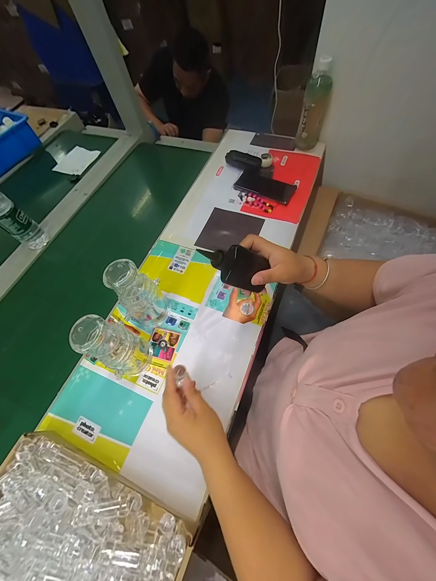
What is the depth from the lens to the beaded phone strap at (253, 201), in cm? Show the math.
Edges: (238, 195), (273, 209)
Physical size across the line of sight: about 10.5 cm
Size in pixels = sqrt((273 - 238)^2 + (209 - 195)^2) = 38 px
Focal length: about 230 px
Depth = focal length * physical size / size in pixels = 230 * 10.5 / 38 = 63.6 cm
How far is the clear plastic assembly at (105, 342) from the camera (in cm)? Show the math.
Edges: (74, 322), (147, 368)
Physical size across the line of sight: about 14.8 cm
Size in pixels = sqrt((147 - 74)^2 + (368 - 322)^2) = 86 px
Depth = focal length * physical size / size in pixels = 230 * 14.8 / 86 = 39.6 cm
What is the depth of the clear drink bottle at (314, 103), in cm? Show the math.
Edges: (327, 55), (303, 151)
Physical size across the line of sight: about 27.9 cm
Size in pixels = sqrt((327 - 303)^2 + (151 - 55)^2) = 99 px
Depth = focal length * physical size / size in pixels = 230 * 27.9 / 99 = 64.8 cm
